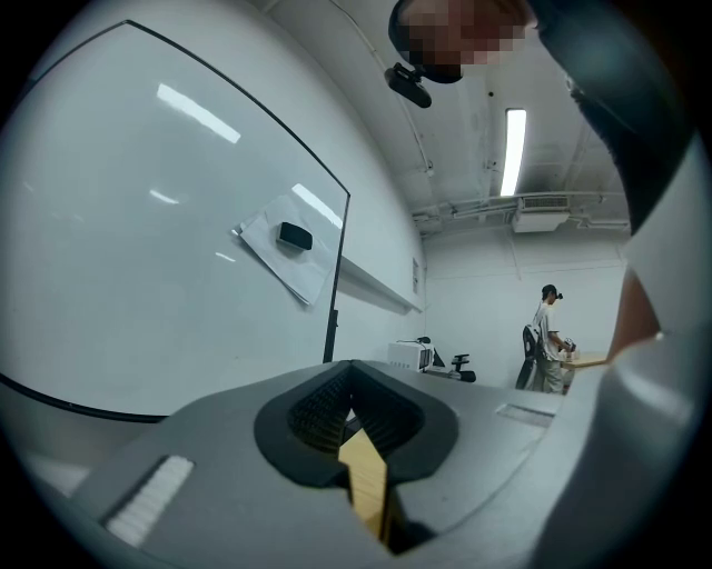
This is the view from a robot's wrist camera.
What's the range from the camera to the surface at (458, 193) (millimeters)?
The camera is separated from the surface at (458, 193) by 2423 millimeters.
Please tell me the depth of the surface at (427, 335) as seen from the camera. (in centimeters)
The camera sees the surface at (427, 335) at a depth of 295.6 centimeters.
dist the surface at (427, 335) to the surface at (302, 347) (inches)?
The Euclidean distance from the surface at (427, 335) to the surface at (302, 347) measures 118.1 inches.
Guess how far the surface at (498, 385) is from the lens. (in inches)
From where the picture was taken, the surface at (498, 385) is about 81.6 inches away.
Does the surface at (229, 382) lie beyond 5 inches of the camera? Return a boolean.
true
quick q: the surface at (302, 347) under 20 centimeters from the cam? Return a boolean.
false
